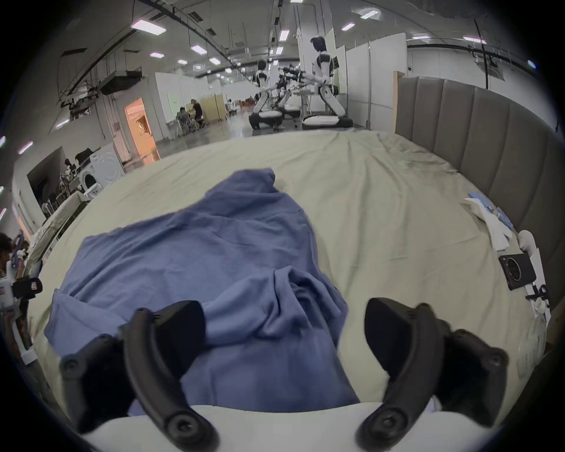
### Find the real distance, not the image one, between point (189, 97) and point (223, 208). Tell me briefly.
Just about 863.1cm.

### Between point (210, 222) and point (287, 127), what's closest to the camera? Tell me briefly.
point (210, 222)

### Depth reading at point (333, 301)? Tell me briefly.
14.4cm, roughly.

### If I drew a straight line from point (415, 228) to point (210, 222), how long would it be? Tell me briefly.
About 32.3cm, straight-line.

### Which one's further back, point (415, 228) or point (156, 149)? Tell me briefly.
That would be point (156, 149).

### Of point (223, 208) and point (189, 97), which one is farther from the camera? Tell me briefly.
It's point (189, 97).

### I want to know how far point (156, 149) is from point (287, 127). Tell me briefly.
Close to 524.0cm.

